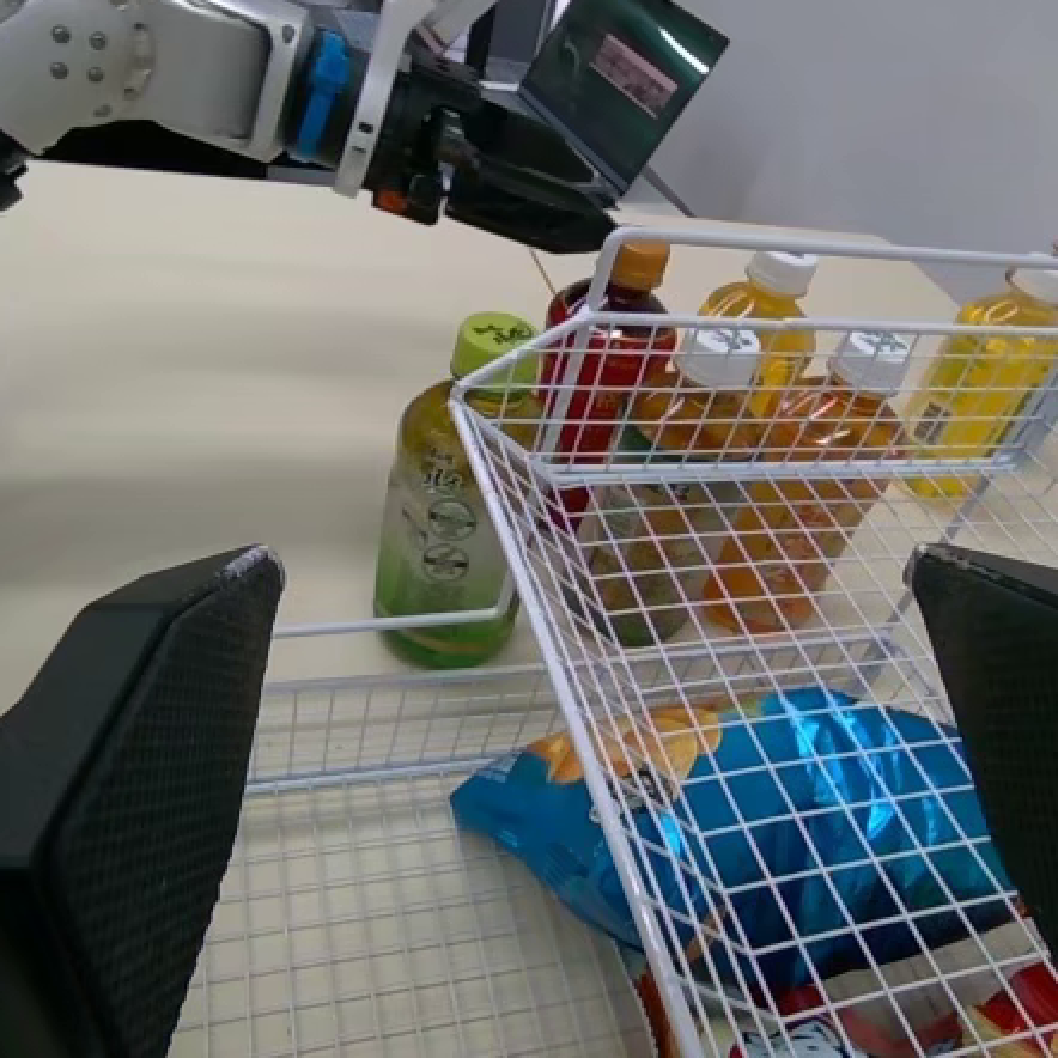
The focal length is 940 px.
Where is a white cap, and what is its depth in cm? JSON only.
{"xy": [870, 362], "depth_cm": 35.1}
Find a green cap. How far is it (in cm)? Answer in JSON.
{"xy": [491, 333], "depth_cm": 30.4}
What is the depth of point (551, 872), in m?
0.27
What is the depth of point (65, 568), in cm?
38.8
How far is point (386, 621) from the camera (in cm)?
30.2
